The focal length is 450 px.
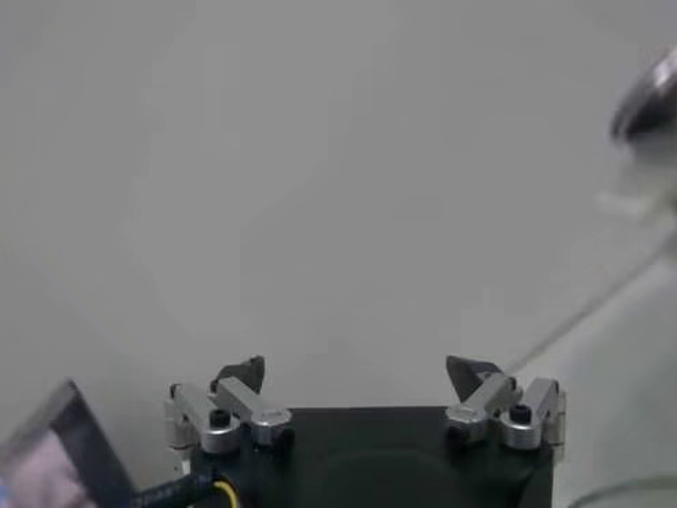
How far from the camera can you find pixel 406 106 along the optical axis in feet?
1.998

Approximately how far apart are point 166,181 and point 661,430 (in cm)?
66.2

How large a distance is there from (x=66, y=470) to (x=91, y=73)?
23.15 inches

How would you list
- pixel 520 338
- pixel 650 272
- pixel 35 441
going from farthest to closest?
1. pixel 35 441
2. pixel 520 338
3. pixel 650 272

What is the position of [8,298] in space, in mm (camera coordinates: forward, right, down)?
(750, -557, 76)

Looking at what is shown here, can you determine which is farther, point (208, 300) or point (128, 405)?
point (128, 405)

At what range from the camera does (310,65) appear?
24.23 inches

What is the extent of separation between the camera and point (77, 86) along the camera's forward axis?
2.174ft

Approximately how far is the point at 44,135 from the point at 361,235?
509 millimetres

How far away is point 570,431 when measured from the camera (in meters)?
0.469

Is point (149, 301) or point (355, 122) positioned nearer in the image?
point (355, 122)

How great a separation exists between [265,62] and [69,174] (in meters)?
0.353

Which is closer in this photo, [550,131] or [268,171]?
[550,131]

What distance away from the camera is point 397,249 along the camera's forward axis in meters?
0.649

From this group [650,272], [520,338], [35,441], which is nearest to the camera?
[650,272]

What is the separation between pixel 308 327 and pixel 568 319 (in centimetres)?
37.3

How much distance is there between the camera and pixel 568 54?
57.0cm

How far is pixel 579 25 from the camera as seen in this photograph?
0.562m

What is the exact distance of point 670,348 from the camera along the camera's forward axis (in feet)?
1.488

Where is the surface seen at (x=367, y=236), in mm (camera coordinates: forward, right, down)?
(651, 41, -24)

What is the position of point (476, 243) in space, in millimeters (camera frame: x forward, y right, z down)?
(631, 191, -14)

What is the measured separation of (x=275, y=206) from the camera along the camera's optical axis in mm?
661

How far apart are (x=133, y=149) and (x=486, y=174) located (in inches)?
20.16
